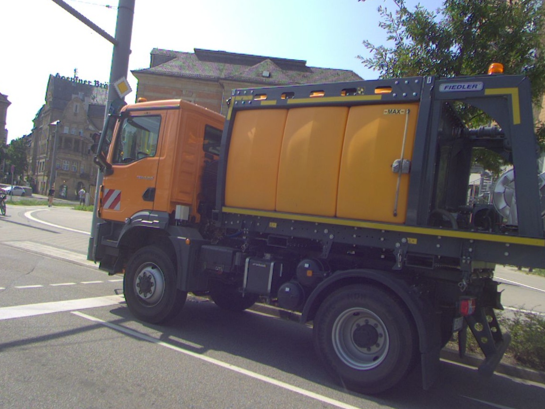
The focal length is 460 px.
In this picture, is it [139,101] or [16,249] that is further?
[16,249]

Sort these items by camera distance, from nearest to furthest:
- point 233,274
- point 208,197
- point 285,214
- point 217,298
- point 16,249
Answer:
point 285,214 → point 233,274 → point 208,197 → point 217,298 → point 16,249

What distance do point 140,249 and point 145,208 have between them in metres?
0.98

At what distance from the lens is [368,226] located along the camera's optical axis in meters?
4.70

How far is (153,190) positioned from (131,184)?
20.9 inches

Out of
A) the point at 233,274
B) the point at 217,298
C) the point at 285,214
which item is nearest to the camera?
the point at 285,214

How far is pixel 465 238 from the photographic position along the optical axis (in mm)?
4250

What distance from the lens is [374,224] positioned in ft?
15.3

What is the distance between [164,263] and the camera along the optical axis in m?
6.09

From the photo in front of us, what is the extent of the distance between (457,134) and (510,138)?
0.61 m

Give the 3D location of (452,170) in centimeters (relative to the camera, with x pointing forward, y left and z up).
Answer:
(595, -225, 40)

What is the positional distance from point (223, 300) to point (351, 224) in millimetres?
3802

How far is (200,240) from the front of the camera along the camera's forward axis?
5.99 metres

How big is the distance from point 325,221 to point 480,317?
1.72m

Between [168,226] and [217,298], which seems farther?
[217,298]

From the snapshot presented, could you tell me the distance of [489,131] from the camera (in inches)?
232

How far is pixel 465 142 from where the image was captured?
251 inches

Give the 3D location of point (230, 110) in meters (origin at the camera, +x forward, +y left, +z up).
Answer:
(5.76, 0.53, 1.12)

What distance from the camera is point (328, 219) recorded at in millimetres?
4918

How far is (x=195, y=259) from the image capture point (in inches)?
230

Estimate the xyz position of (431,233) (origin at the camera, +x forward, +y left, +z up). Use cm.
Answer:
(439, -147, -27)

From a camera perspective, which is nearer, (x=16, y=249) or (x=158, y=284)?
(x=158, y=284)

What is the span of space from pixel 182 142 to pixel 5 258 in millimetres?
6571
